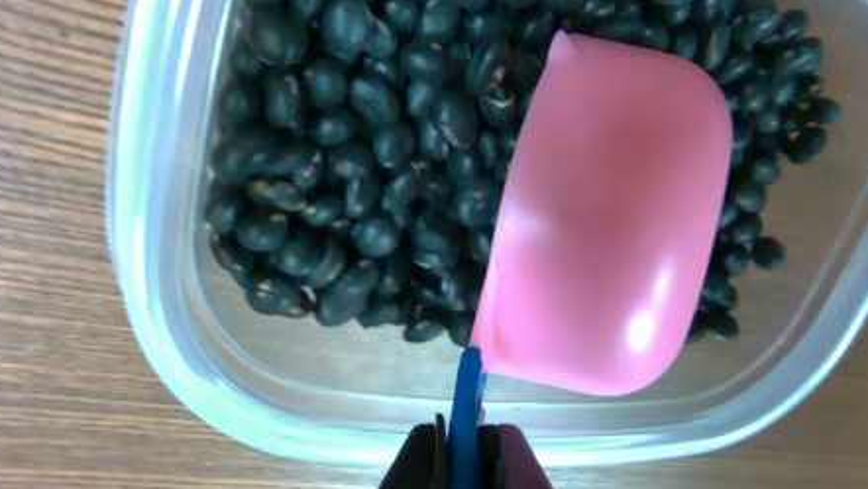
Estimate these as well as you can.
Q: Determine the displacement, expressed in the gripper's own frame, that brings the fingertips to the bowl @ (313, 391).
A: Left: 47 mm, then down: 56 mm, then forward: 82 mm.
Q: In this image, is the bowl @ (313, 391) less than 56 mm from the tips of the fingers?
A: Nope.
